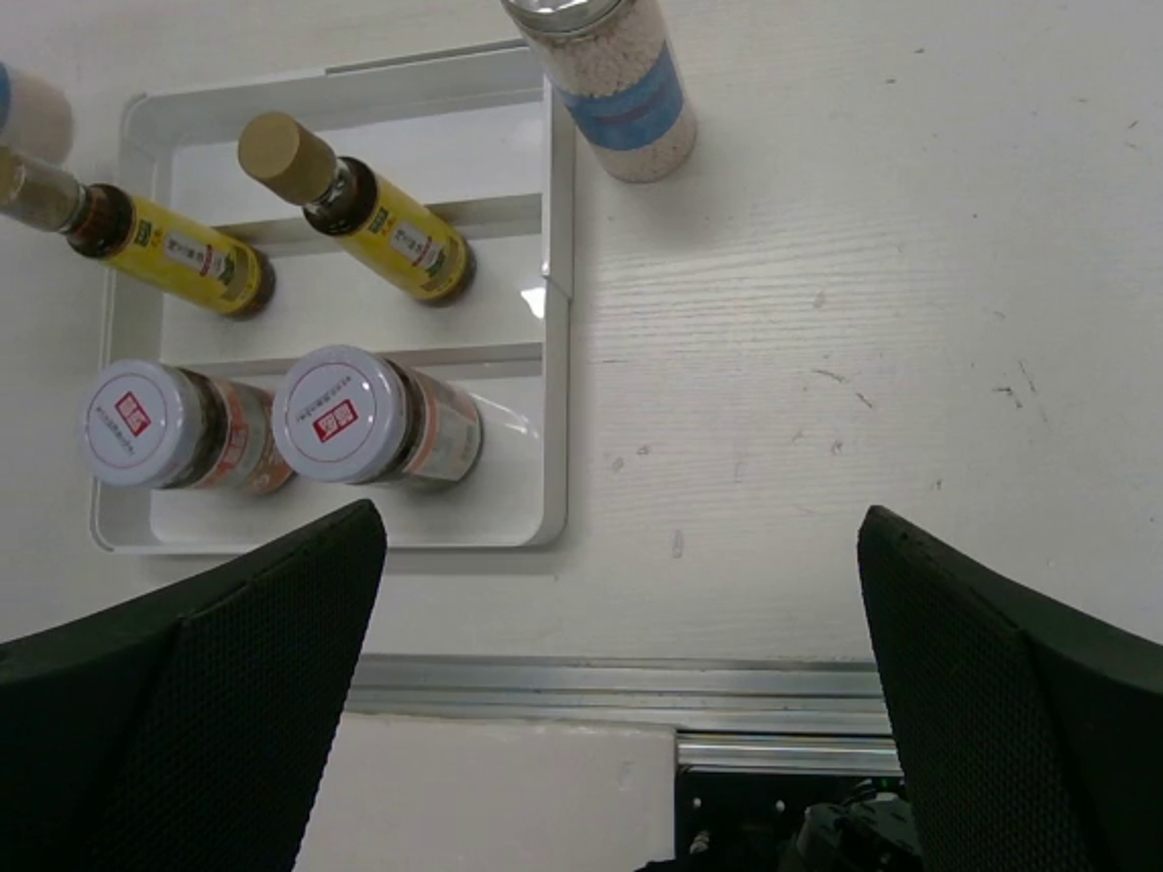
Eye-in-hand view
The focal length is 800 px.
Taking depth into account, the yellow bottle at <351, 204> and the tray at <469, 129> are 6 inches apart.
